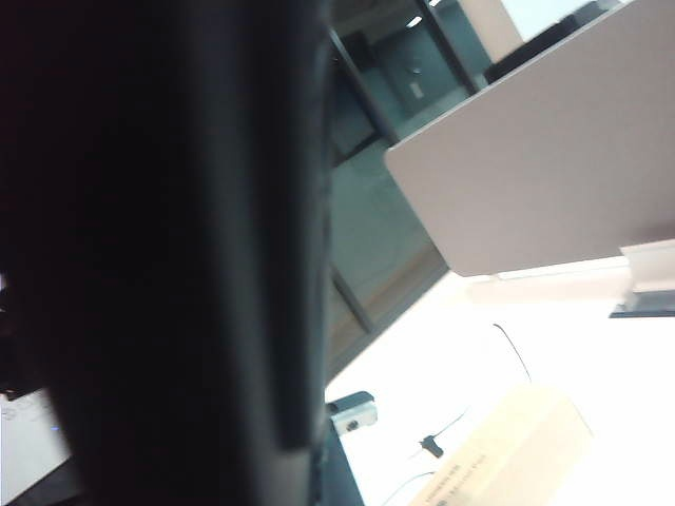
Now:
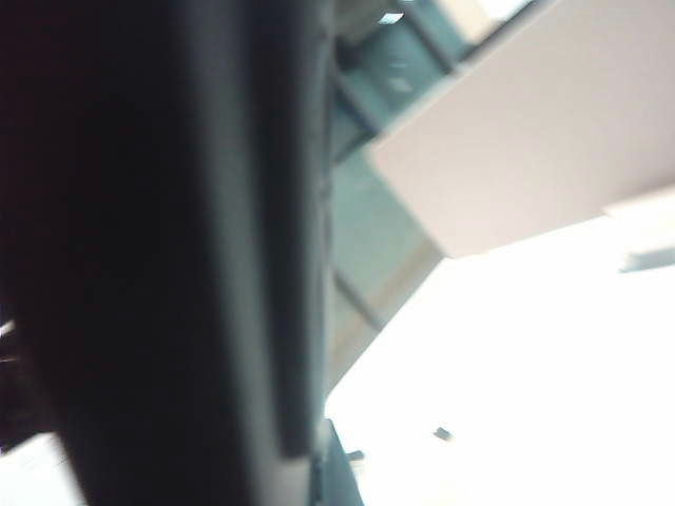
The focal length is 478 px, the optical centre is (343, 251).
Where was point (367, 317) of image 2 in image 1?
[359, 317]
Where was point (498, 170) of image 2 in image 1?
[512, 187]
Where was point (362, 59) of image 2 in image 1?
[380, 58]
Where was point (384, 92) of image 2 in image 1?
[398, 93]
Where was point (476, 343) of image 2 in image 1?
[473, 357]
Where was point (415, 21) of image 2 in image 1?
[436, 27]
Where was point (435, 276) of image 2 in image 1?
[435, 285]
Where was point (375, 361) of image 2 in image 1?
[369, 364]
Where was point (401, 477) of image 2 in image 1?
[388, 483]
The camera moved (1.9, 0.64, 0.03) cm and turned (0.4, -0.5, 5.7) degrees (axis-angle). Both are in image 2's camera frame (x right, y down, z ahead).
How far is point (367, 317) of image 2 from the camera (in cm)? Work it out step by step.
Match in image 1: (359, 317)
Lens distortion: small
With the camera's turn undone = (359, 317) rotated by (-0.4, 0.5, -5.7) degrees = (370, 318)
Parallax in x = 370 − 367 = 3 px, too small to triangulate
Depth ≈ 385.9 cm
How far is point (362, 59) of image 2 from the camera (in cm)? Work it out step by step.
Match in image 1: (380, 58)
Lens distortion: small
With the camera's turn undone = (380, 58) rotated by (-0.4, 0.5, -5.7) degrees = (365, 59)
Parallax in x = 365 − 362 = 3 px, too small to triangulate
Depth ≈ 402.7 cm
